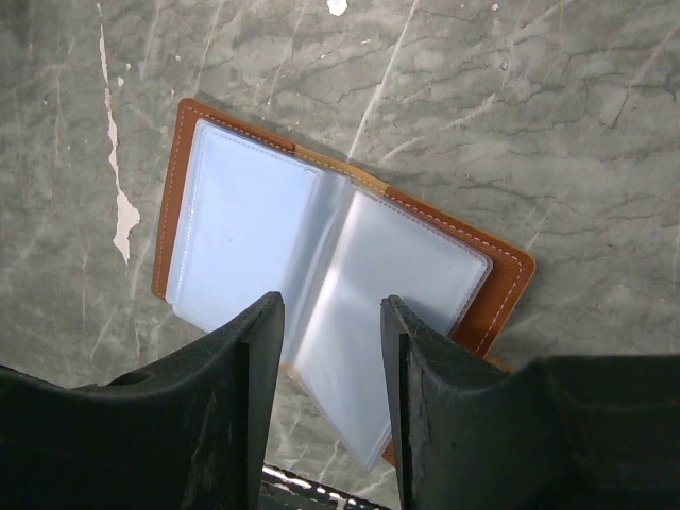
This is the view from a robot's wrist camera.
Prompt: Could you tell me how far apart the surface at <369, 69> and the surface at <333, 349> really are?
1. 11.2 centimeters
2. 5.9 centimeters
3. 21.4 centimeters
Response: 1

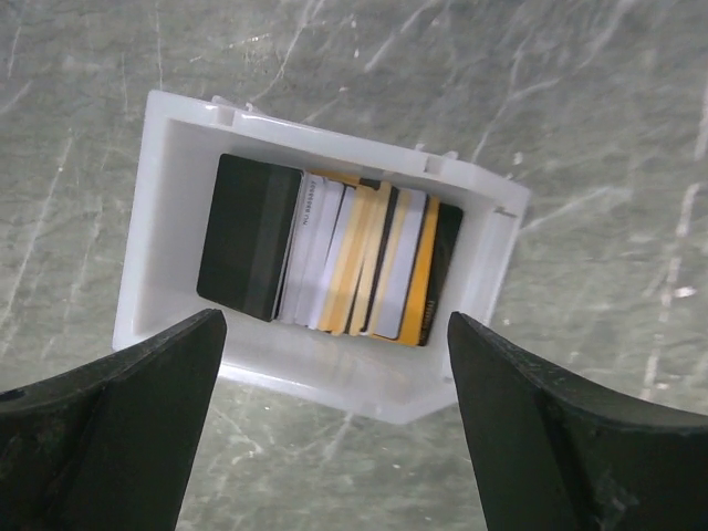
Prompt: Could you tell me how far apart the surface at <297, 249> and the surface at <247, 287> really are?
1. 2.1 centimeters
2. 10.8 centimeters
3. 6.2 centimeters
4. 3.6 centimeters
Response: 4

